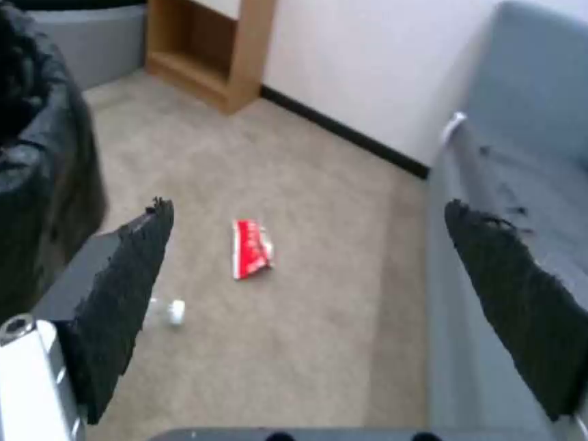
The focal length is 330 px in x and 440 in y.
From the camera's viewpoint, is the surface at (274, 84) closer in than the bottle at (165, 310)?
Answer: no
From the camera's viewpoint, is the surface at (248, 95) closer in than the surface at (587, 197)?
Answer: no
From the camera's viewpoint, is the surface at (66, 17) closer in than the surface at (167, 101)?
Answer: yes
